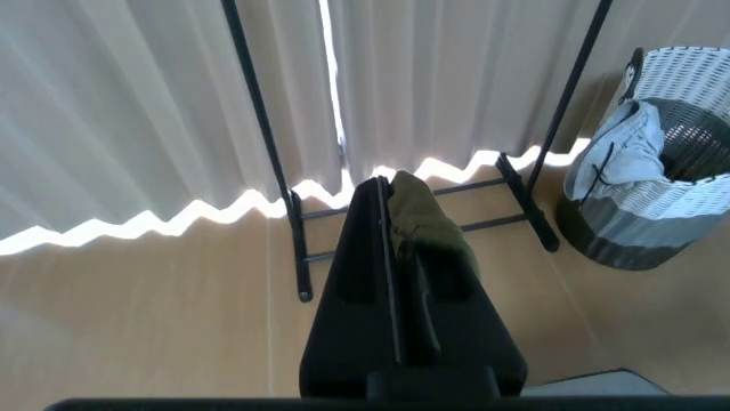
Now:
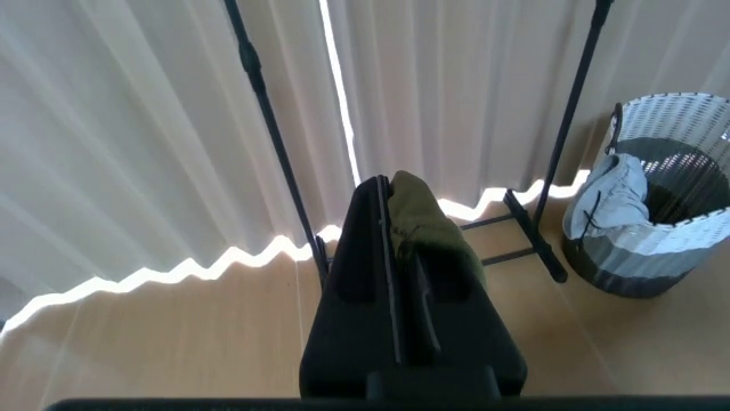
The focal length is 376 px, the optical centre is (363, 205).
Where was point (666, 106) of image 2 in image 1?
[685, 62]
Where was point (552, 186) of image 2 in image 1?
[549, 153]
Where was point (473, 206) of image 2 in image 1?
[463, 167]
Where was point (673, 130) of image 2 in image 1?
[687, 91]
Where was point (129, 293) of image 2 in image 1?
[79, 248]
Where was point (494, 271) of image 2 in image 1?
[482, 237]
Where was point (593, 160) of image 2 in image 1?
[596, 126]
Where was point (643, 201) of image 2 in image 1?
[659, 157]
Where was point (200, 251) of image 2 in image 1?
[159, 204]
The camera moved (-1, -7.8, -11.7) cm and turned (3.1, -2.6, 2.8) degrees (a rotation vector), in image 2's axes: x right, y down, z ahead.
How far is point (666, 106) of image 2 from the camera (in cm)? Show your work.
In image 1: (685, 62)
Lens distortion: small
Corrected for the turn = (685, 62) rotated by (-3.1, 2.6, -2.8) degrees = (702, 63)
Shift in y = 63 - 106 = -43 px
Pixels from centre = 63 - 205 = -142 px
Depth = (focal length × move down - pixels from centre × move ahead) / shift = (376 × (-7.8) - (-142) × (-11.7)) / (-43) = (-2932.8 - 1661.4) / (-43) = -4594.2 / (-43) = 106.8 cm
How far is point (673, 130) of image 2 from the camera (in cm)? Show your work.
In image 1: (687, 91)
Lens distortion: small
Corrected for the turn = (687, 91) rotated by (-3.1, 2.6, -2.8) degrees = (707, 92)
Shift in y = 92 - 130 = -38 px
Pixels from centre = 92 - 205 = -113 px
Depth = (focal length × move down - pixels from centre × move ahead) / shift = (376 × (-7.8) - (-113) × (-11.7)) / (-38) = (-2932.8 - 1322.1) / (-38) = -4254.9 / (-38) = 112.0 cm
